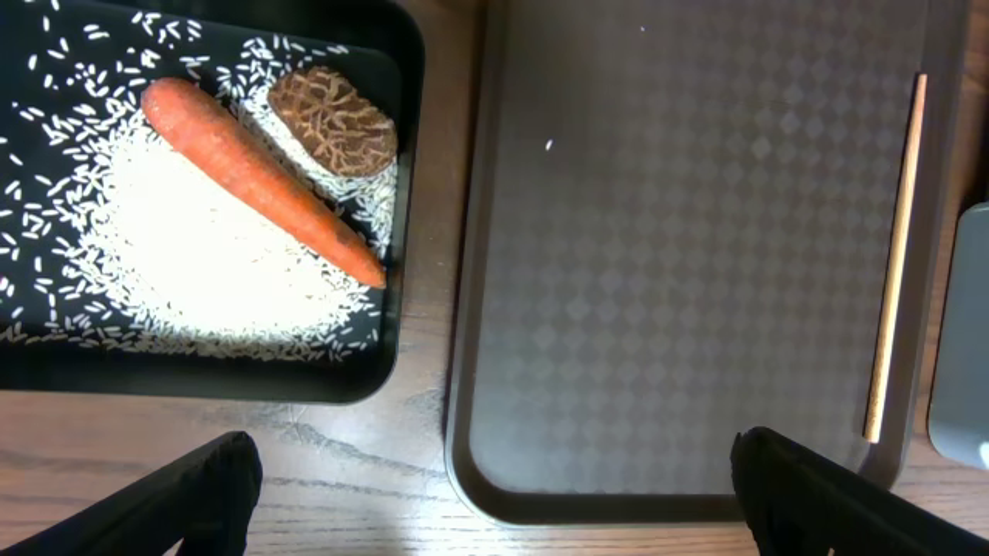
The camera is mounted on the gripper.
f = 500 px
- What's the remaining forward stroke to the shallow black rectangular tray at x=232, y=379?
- About 13.3 cm, forward only.
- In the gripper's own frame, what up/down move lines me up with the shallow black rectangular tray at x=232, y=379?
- It's 8.5 cm down.
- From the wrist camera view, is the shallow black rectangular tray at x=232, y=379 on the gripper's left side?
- yes
